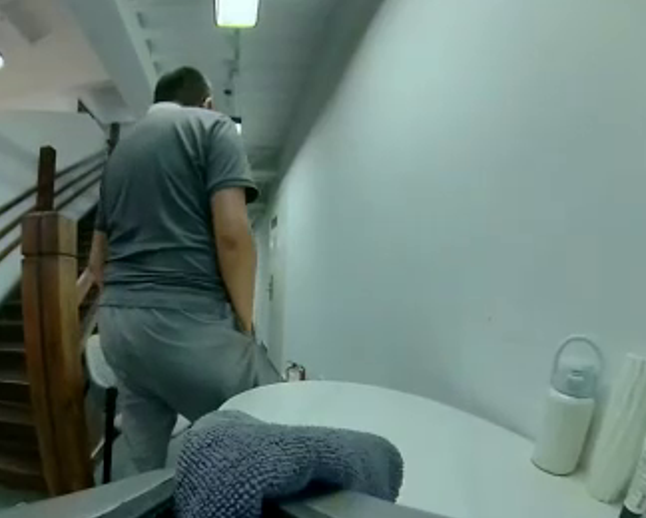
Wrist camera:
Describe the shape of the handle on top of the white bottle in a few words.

A rounded loop

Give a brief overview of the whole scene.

A person in a grey short-sleeved shirt and grey trousers stands with their back to the camera in an indoor space with pale walls. A staircase with a wooden post is on the left, and a white table with a bottle on it is on the right. A grey textured cloth lies in the foreground.

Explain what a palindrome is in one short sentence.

A palindrome is a word or phrase that reads the same forwards and backwards.

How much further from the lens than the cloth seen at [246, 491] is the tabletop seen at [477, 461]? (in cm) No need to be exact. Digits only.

39

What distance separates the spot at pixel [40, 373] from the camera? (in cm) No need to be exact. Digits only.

67

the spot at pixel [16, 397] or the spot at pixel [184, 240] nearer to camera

spot at pixel [184, 240]

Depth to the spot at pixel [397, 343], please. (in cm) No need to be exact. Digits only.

108

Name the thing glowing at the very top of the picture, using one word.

Light

